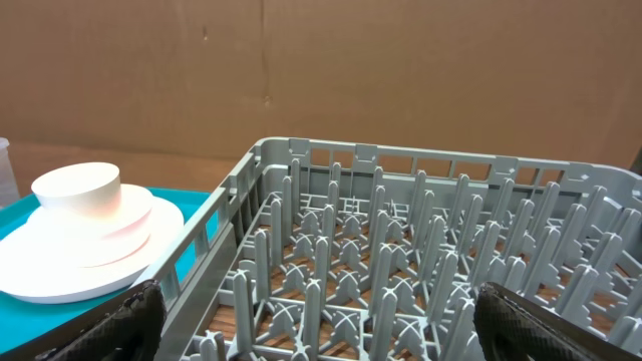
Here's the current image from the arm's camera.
how far forward must the claw go to be level with the dish rack seen at 357,246
A rough figure will do.

0.23 m

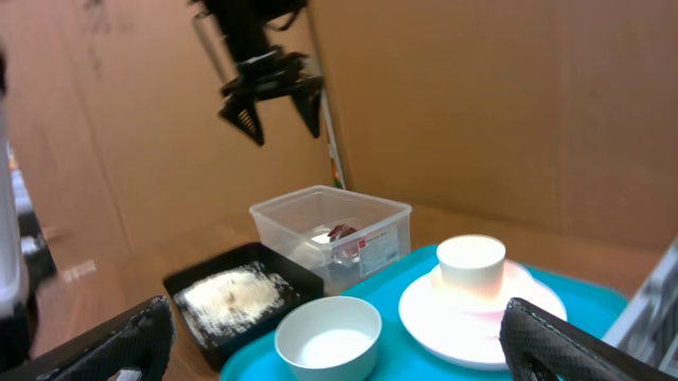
how far forward must the claw go to be level with the dish rack seen at 641,333
A rough figure will do.

0.13 m

